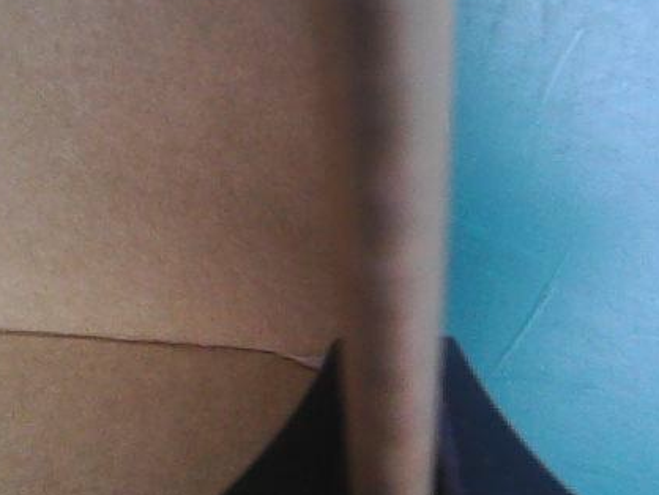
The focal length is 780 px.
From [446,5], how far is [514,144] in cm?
3.8

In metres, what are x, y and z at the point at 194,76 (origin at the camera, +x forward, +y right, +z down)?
(0.178, -0.031, -0.039)

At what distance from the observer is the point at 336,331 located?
7.70 inches

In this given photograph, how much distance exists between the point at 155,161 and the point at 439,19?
0.248 ft

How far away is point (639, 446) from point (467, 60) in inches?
4.23

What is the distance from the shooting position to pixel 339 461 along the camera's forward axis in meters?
0.09

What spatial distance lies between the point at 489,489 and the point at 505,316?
122 mm

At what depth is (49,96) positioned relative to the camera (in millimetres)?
181

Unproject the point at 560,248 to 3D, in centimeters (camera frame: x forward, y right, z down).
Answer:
(19.3, 5.8, 0.0)

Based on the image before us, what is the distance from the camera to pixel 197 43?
0.574 feet

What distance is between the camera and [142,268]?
0.19 m

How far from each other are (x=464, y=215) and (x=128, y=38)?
0.09 metres

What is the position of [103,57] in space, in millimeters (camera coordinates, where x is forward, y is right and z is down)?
(177, -51, -43)

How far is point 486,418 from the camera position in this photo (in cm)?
9.4

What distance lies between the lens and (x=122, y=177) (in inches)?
7.33

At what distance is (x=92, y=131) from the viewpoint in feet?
0.60

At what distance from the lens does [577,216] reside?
0.624 ft
